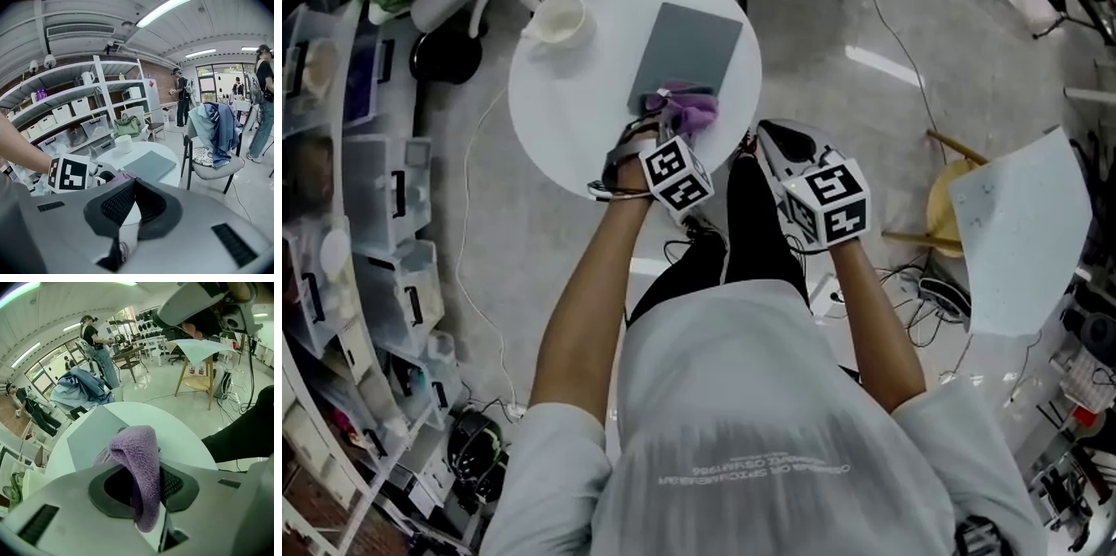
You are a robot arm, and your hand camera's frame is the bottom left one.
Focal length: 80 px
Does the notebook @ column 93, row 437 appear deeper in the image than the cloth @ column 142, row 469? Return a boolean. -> True
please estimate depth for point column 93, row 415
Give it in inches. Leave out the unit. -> 8.7
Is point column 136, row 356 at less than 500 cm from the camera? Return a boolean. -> True
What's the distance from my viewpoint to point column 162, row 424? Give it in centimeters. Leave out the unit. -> 15.2
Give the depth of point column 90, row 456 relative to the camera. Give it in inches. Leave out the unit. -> 5.7
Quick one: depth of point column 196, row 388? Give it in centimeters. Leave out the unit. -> 69.8
